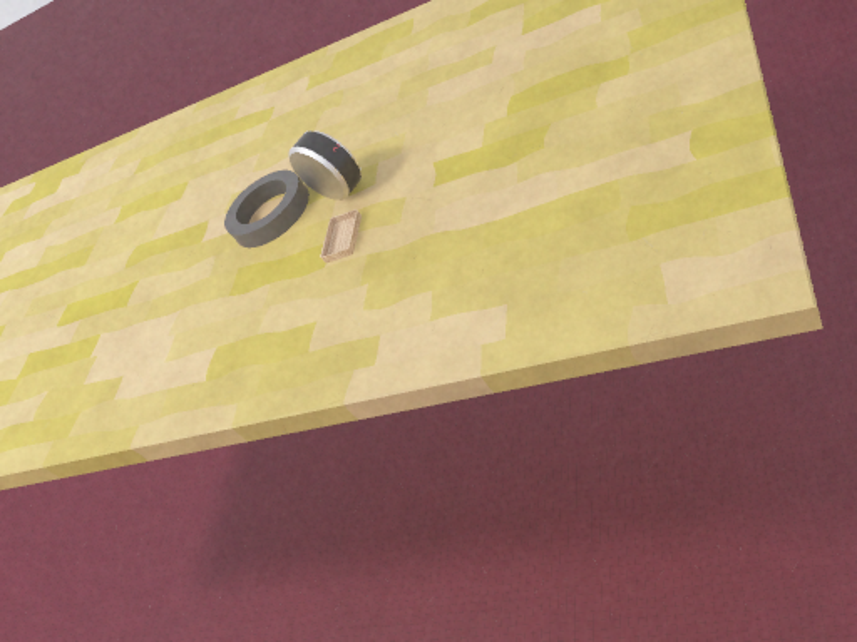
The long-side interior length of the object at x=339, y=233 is 62 mm.
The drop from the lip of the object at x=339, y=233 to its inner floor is 8 mm.
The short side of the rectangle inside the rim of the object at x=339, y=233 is 35 mm.
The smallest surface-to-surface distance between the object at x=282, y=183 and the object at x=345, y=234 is 69 mm.
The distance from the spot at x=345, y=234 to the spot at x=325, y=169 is 78 mm.
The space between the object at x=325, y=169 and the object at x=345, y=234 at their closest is 27 mm.
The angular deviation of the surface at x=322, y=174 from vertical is 0 degrees.
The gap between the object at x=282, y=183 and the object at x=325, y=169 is 14 mm.
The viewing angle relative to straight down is 50 degrees.
